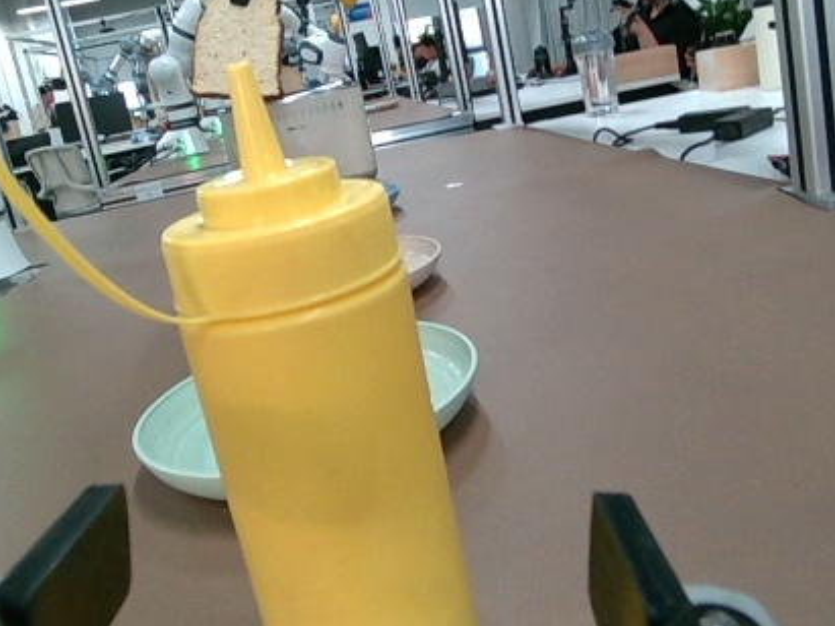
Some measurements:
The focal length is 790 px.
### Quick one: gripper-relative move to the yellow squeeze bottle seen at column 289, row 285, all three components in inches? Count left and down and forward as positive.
[+0.8, -1.6, +1.1]

